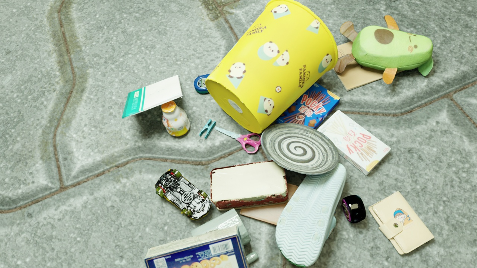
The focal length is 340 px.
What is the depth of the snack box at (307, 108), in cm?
87.2
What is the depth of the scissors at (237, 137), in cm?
86.8
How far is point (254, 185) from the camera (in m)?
0.718
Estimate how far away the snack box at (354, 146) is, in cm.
82.2
